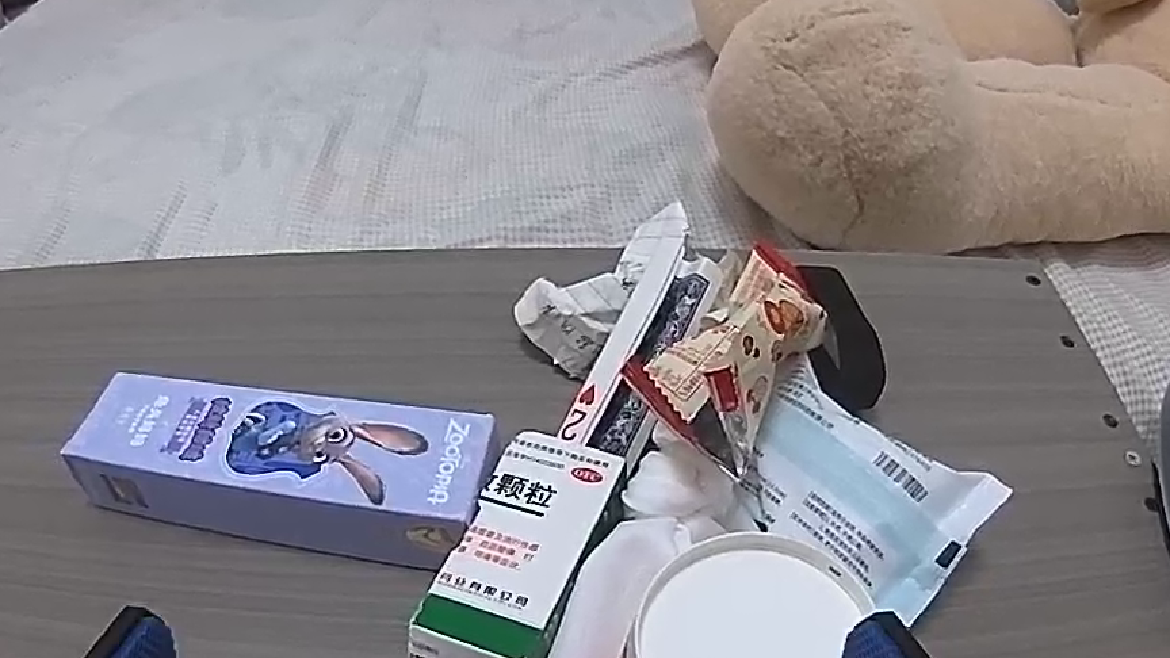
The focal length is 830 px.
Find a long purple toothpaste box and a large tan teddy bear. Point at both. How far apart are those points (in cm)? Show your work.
Long purple toothpaste box: at (385, 482), depth ≈ 25.3 cm
Large tan teddy bear: at (851, 79), depth ≈ 42.3 cm
Gap in the image plane ≈ 30.9 cm
Depth gap = 42.3 − 25.3 = 17.0 cm
Total distance = √(gap in the image plane² + depth gap²) = √(30.9² + 17.0²) = 35.3 cm
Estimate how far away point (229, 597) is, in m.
0.261
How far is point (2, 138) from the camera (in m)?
0.761
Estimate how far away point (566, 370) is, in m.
0.328
